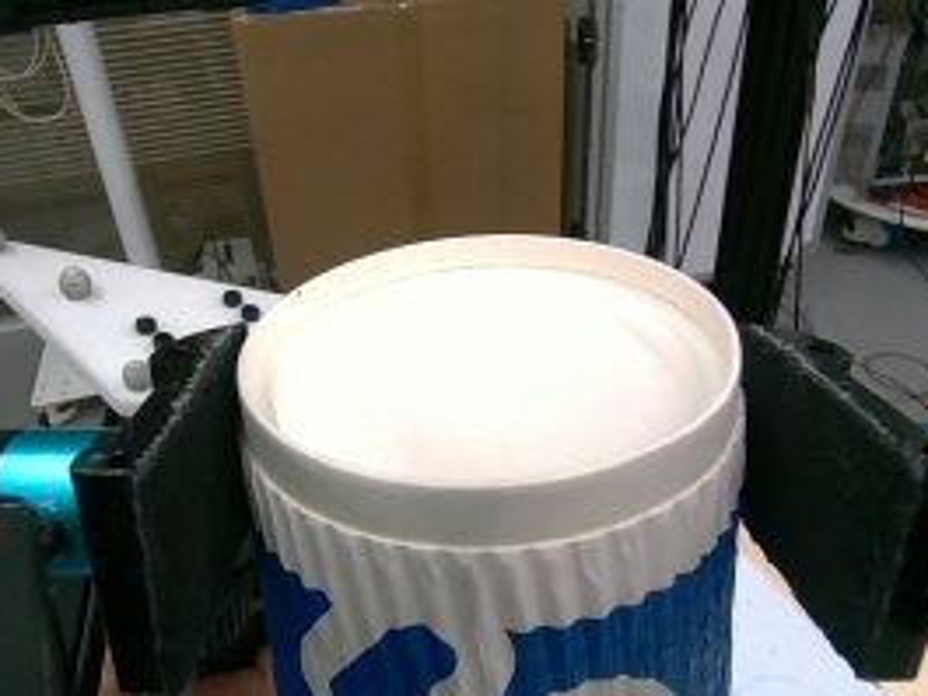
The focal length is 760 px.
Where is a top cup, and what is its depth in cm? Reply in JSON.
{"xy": [495, 526], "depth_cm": 7.3}
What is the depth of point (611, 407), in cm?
8.7
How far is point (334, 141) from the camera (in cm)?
167.9
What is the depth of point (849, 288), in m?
2.315
